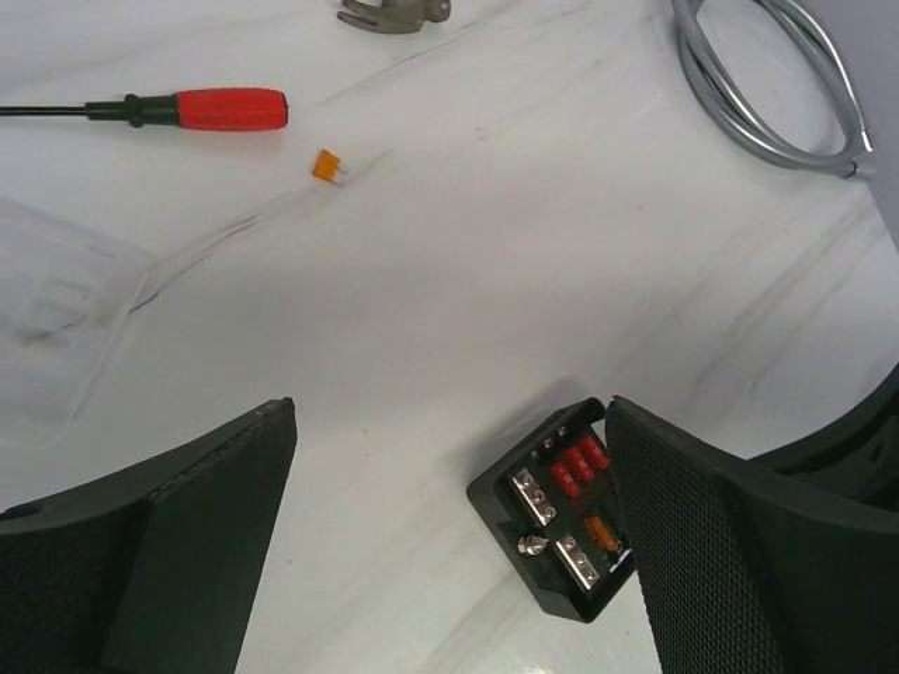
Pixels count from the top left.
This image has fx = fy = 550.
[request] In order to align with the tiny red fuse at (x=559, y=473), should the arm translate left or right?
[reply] right
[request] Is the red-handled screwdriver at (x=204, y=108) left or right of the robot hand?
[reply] left
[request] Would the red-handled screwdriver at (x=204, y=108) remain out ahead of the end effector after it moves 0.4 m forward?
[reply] no
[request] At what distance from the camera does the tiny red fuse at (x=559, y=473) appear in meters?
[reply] 0.286 m
